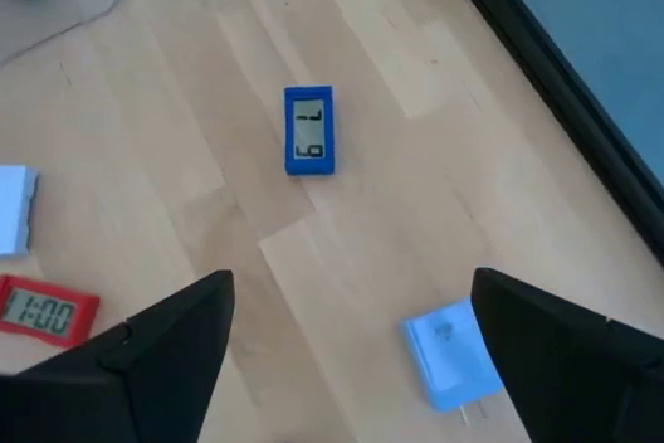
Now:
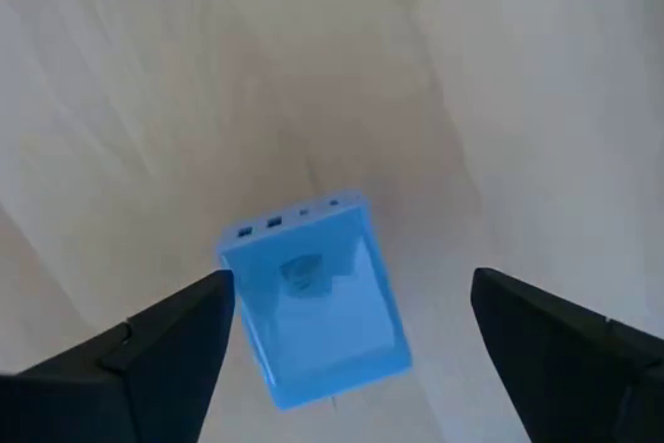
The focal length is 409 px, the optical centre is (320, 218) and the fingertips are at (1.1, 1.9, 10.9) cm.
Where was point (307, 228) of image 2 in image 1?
[446, 311]
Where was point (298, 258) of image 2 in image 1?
[443, 325]
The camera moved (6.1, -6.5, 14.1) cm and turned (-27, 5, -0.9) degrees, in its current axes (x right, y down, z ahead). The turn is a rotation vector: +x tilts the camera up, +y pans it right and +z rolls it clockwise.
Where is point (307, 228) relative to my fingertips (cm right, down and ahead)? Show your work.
Same point in image 1: (446, 311)
Lens distortion: small
Corrected for the turn = (446, 311) rotated by (27, -5, 0.9) degrees = (408, 116)
Disparity in y = 116 - 228 = -112 px
Pixels from centre = 116 - 218 = -102 px
Depth = (focal length · move down - pixels from centre · move ahead) / disparity = (409 · (-6.5) - (-102) · 14.1) / (-112) = (-2658.5 - (-1438.2)) / (-112) = -1220.3 / (-112) = 10.9 cm
Right of the camera = (x - centre x) · depth / focal length = (307 - 320) · 10.9 / 409 = -0.3 cm
Down from the camera = (y - centre y) · depth / focal length = (228 - 218) · 10.9 / 409 = 0.3 cm
Offset = (right, down, depth) - fingertips = (-0.3, 0.3, 10.9) - (1.1, 1.9, 10.9) = (-1.4, -1.6, 0.0) cm
Between the fingers? maybe
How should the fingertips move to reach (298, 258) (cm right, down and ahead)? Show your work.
Same point in image 1: (443, 325)
Lens distortion: small
Corrected for the turn = (443, 325) rotated by (27, -5, 0.9) degrees = (403, 130)
Disparity in y = 130 - 258 = -128 px
Pixels from centre = 130 - 218 = -88 px
Depth = (focal length · move down - pixels from centre · move ahead) / disparity = (409 · (-6.5) - (-88) · 14.1) / (-128) = (-2658.5 - (-1240.8)) / (-128) = -1417.7 / (-128) = 11.1 cm
Right of the camera = (x - centre x) · depth / focal length = (298 - 320) · 11.1 / 409 = -0.6 cm
Down from the camera = (y - centre y) · depth / focal length = (258 - 218) · 11.1 / 409 = 1.1 cm
Offset = (right, down, depth) - fingertips = (-0.6, 1.1, 11.1) - (1.1, 1.9, 10.9) = (-1.7, -0.8, 0.2) cm
Between the fingers? yes
